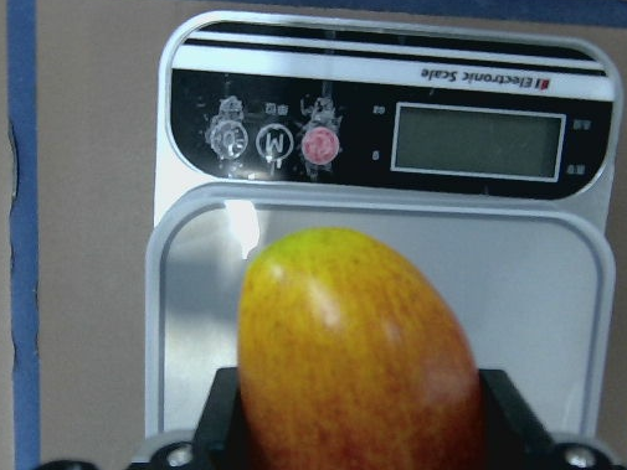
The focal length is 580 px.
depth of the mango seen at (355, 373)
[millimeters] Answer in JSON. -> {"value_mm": 122}
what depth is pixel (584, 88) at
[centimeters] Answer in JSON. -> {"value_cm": 18.1}
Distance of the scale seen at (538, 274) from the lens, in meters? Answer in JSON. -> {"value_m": 0.178}
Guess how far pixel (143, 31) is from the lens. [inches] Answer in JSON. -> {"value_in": 7.6}
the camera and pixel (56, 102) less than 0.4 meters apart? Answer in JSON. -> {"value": true}
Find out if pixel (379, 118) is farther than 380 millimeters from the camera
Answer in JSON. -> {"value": false}
